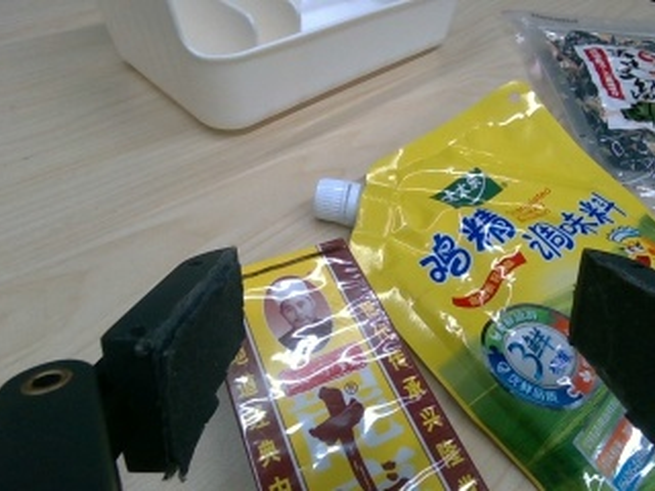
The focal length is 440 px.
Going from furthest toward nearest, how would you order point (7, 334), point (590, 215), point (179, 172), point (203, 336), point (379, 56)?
point (379, 56) > point (179, 172) > point (590, 215) > point (7, 334) > point (203, 336)

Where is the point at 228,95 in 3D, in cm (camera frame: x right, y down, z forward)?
(-5.1, -7.8, 23.4)

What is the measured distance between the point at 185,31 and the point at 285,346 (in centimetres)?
16.3

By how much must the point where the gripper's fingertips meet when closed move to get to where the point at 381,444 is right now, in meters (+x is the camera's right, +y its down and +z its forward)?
(-0.005, 0.051, 0.016)

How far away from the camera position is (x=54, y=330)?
0.584ft

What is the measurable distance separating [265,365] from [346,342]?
0.090 ft

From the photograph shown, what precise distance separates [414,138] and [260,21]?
0.107 meters

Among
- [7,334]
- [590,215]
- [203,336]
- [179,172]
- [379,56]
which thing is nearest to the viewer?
[203,336]

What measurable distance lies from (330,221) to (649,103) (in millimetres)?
234

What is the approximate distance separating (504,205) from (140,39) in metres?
0.212

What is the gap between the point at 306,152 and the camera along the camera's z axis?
254 millimetres

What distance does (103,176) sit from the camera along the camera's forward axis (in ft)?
0.772

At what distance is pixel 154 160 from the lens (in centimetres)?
24.5

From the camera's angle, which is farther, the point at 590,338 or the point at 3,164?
the point at 3,164

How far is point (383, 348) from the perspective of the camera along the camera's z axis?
0.148 meters

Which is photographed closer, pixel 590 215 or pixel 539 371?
pixel 539 371

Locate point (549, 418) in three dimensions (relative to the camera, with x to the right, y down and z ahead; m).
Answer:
(0.073, 0.057, 0.138)

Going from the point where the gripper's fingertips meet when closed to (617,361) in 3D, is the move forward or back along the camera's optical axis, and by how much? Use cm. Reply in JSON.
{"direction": "back", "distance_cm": 3.2}

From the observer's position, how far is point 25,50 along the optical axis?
31.5cm

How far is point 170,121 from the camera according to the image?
10.56 inches

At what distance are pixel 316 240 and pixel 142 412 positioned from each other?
0.485 feet

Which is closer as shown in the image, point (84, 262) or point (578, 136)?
point (84, 262)

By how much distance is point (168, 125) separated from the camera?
0.871 ft

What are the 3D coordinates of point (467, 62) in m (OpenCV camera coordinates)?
(0.108, -0.142, 0.333)

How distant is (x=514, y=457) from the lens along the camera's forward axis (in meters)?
0.141

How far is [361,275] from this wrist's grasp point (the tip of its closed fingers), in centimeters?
5.8

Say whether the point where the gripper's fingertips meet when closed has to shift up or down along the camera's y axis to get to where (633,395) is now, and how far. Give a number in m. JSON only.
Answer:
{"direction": "down", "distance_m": 0.021}
